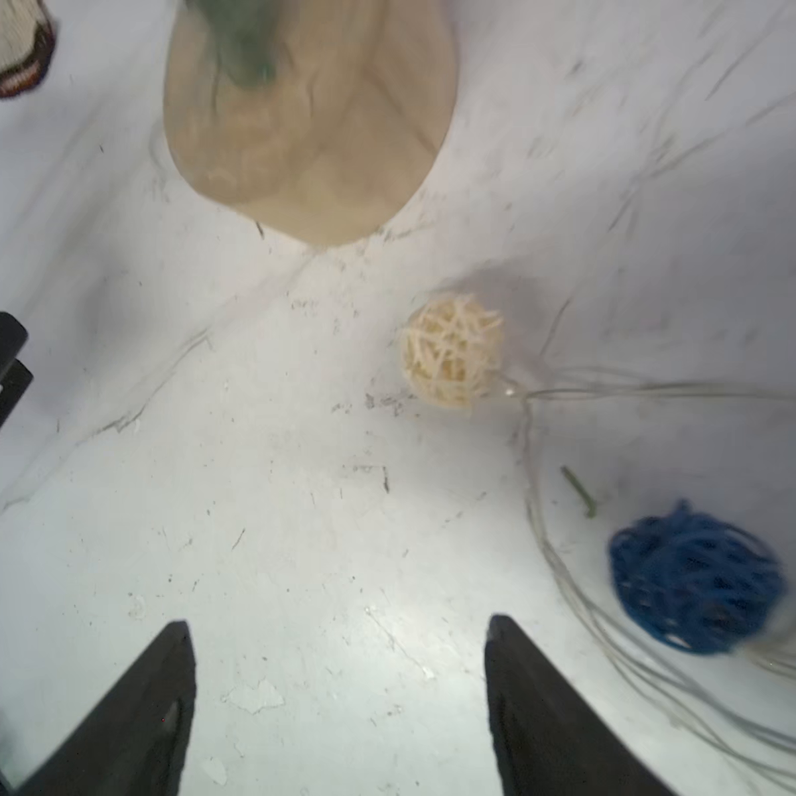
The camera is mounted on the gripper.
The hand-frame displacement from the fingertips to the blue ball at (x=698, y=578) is 0.081m right, 0.008m up and 0.010m forward.
